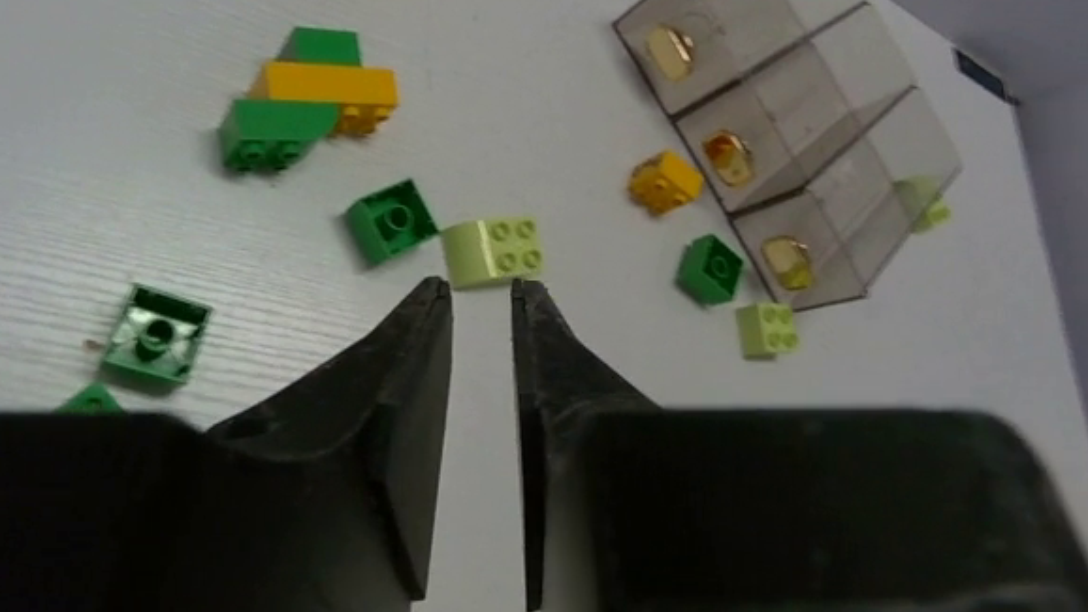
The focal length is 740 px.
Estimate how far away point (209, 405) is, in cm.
30.3
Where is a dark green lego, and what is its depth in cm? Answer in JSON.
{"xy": [390, 223], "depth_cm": 35.0}
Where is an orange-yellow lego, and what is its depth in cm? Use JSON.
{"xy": [665, 181], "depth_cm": 45.1}
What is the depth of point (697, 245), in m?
0.47
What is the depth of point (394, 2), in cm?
41.8
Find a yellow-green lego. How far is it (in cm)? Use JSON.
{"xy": [494, 251], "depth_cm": 37.9}
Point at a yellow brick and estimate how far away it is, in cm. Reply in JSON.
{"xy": [285, 81], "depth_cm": 33.2}
